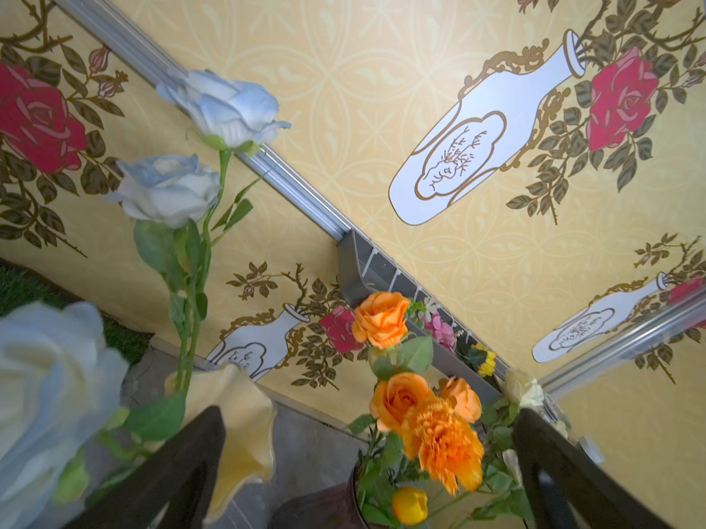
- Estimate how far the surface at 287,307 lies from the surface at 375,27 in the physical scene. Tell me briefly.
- The straight-line distance between the surface at 375,27 and the surface at 287,307 is 44.6 cm.
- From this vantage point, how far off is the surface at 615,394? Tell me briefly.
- The distance between the lens and the surface at 615,394 is 69.2 cm.
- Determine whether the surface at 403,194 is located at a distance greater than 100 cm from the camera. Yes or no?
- No.
